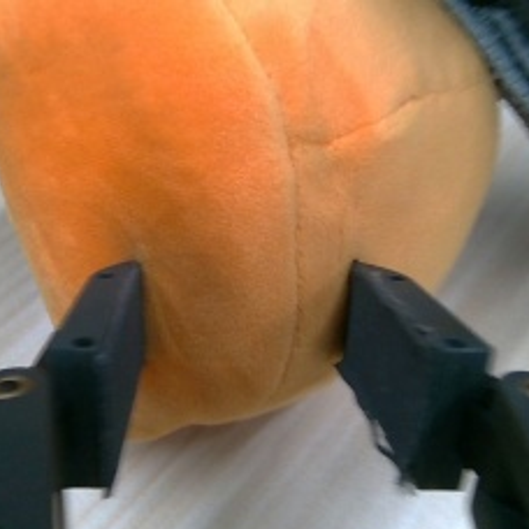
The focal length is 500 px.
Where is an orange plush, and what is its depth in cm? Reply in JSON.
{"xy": [242, 142], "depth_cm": 9.8}
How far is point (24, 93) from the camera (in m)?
0.098
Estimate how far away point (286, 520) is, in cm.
13.7
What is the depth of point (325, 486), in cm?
14.2
